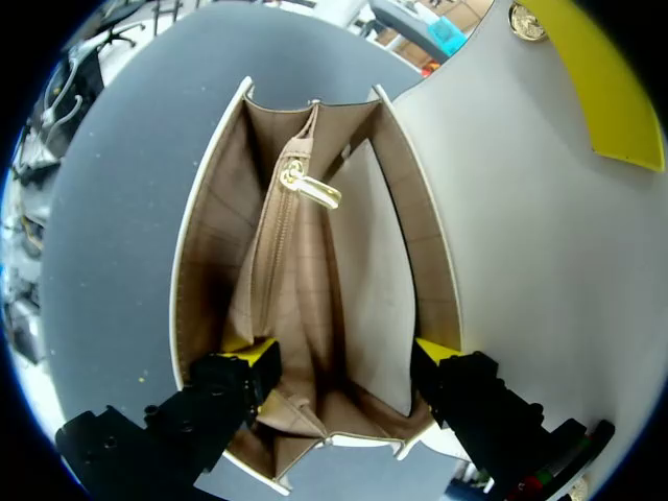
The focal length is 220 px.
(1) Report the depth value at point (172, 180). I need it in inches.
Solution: 5.4
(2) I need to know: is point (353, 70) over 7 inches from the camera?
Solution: Yes.
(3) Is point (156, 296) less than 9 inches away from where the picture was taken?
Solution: Yes.
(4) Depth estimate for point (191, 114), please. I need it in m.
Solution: 0.144
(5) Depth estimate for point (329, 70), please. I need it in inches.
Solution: 9.4
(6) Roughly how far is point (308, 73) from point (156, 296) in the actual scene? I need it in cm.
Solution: 31.5
